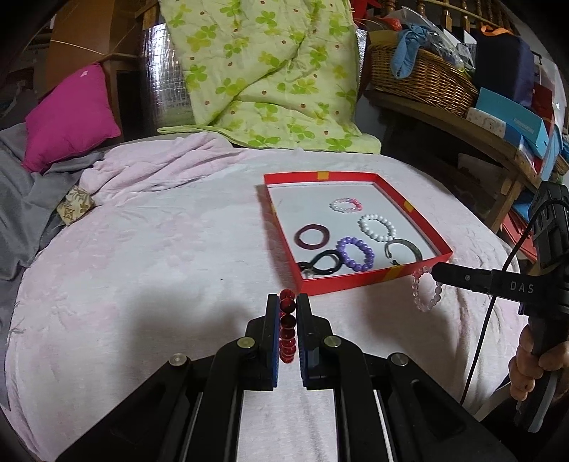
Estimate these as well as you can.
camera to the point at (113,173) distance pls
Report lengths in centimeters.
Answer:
42.0 cm.
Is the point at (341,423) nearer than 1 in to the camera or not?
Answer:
No.
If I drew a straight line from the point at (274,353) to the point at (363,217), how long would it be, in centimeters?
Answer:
31.7 cm.
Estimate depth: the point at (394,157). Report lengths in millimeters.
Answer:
1074 mm.
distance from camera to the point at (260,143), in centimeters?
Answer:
65.1 cm.
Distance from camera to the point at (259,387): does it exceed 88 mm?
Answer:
No.
